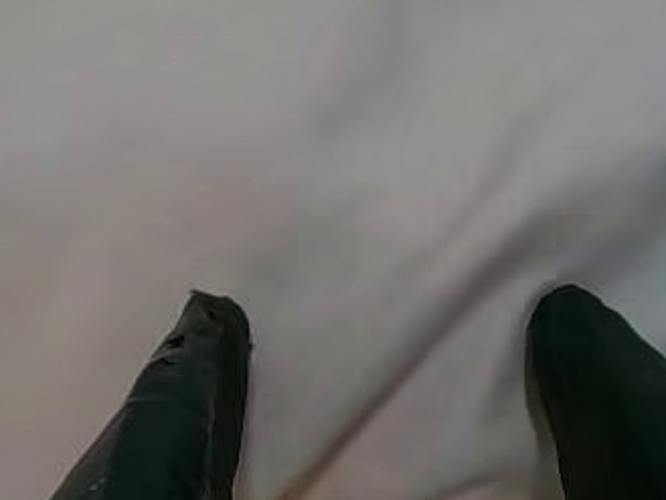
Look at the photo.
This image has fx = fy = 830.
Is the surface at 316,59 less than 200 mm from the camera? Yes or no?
Yes.
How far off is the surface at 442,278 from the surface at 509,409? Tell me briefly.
roughly 19 mm
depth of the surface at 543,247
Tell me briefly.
Looks like 106 mm.
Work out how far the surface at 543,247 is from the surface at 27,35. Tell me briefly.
They're about 82 mm apart.
